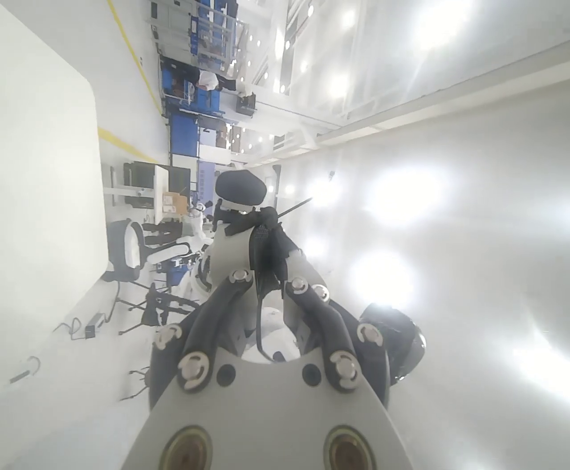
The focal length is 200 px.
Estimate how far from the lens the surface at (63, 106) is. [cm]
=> ~46.7 cm
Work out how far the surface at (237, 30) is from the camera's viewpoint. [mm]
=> ~4433 mm
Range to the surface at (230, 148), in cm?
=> ~626.4 cm
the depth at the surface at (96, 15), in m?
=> ~1.963 m
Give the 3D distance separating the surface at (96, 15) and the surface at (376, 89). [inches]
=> ~178.2 in
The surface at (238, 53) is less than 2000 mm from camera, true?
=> No
